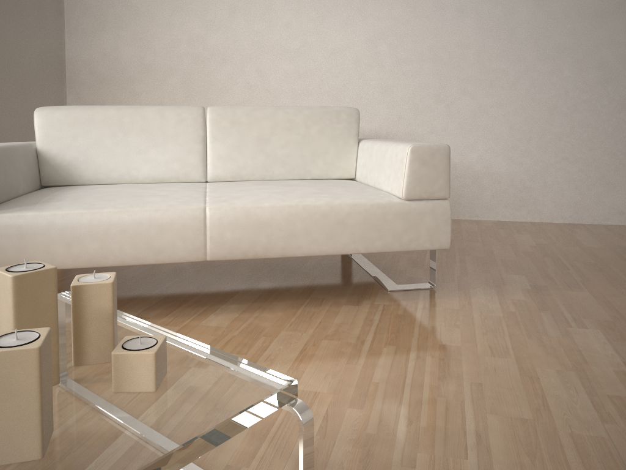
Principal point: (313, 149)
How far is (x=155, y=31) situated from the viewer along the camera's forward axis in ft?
13.7

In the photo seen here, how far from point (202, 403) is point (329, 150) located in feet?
5.85

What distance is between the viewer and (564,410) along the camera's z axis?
1.21 m

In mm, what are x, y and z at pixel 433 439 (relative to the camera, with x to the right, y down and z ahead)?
(247, 596, 1100)

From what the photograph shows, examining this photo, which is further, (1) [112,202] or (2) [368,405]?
(1) [112,202]

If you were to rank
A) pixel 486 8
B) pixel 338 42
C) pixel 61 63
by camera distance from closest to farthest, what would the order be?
pixel 486 8
pixel 338 42
pixel 61 63

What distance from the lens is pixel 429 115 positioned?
12.1 feet

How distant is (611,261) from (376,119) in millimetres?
1745

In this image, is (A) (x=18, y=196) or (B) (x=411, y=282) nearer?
(A) (x=18, y=196)

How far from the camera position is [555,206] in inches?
138

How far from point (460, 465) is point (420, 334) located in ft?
2.10

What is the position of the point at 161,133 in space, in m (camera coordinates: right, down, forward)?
(-0.67, -0.07, 2.37)

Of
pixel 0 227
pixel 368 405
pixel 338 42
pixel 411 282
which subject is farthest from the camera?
pixel 338 42

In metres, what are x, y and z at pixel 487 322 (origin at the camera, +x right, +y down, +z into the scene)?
(0.57, 0.57, 1.75)

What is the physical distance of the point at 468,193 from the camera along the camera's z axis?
365cm

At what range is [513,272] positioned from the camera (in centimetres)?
235

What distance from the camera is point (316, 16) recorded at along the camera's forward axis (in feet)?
12.6

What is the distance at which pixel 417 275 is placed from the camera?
230 cm

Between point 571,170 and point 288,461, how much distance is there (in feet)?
9.97

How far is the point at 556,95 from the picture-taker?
11.4 feet

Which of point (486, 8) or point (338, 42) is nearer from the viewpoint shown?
point (486, 8)

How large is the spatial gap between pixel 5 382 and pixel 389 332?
1241 millimetres

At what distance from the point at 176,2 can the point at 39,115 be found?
2.06m
